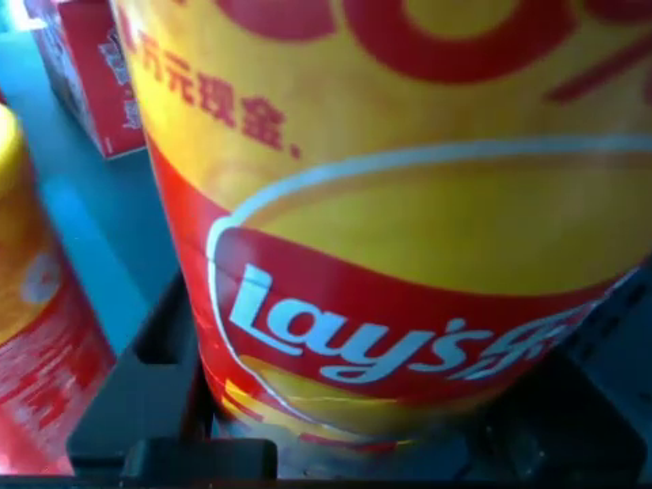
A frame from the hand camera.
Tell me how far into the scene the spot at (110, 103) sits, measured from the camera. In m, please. Approximately 0.43 metres.
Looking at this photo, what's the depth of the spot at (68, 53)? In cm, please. 39 centimetres or so.
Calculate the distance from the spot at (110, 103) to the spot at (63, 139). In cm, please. It comes to 12 centimetres.
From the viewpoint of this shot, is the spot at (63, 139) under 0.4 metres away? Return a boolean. False
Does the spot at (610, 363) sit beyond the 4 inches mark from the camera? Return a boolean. True
